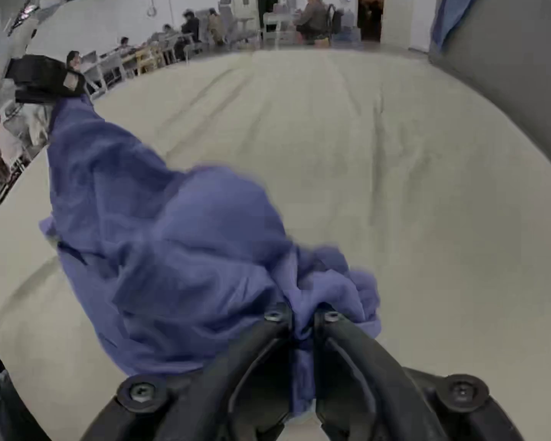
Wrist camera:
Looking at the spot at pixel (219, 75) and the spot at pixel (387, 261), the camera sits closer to the spot at pixel (387, 261).
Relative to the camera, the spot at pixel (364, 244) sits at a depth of 18.2 cm.
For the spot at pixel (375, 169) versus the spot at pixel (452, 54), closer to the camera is the spot at pixel (375, 169).
